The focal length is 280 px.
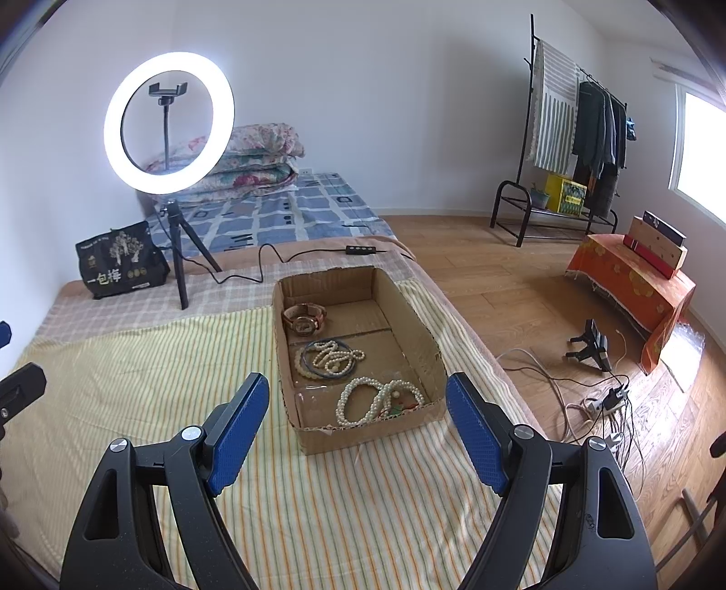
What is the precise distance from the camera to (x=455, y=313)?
490 millimetres

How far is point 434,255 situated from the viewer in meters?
1.367

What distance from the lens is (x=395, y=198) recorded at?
5.849 feet

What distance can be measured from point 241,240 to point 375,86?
51.88 inches

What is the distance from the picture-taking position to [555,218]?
6.341ft

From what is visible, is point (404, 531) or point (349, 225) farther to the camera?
point (349, 225)

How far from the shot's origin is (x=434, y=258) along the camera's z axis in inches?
53.00

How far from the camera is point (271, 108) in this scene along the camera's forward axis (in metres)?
1.265

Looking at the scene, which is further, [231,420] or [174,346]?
[174,346]

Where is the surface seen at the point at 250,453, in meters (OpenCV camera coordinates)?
(-0.115, 0.163, 0.252)

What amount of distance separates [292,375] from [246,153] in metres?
1.021

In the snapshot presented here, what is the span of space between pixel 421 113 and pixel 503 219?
103.2 centimetres

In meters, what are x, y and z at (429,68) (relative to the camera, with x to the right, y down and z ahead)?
(0.455, -1.465, 1.254)

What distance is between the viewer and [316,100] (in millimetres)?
1295

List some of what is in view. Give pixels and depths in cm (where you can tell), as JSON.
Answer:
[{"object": "shallow cardboard box", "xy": [410, 312], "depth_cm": 36.4}, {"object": "brown-strapped wristwatch", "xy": [305, 318], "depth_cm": 38.6}, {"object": "striped yellow cloth", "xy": [135, 400], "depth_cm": 27.8}, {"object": "lit ring light", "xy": [169, 122]}]

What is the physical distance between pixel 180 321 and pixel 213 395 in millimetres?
174

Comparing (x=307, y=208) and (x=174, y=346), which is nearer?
(x=174, y=346)

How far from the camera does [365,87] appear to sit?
1.297 m
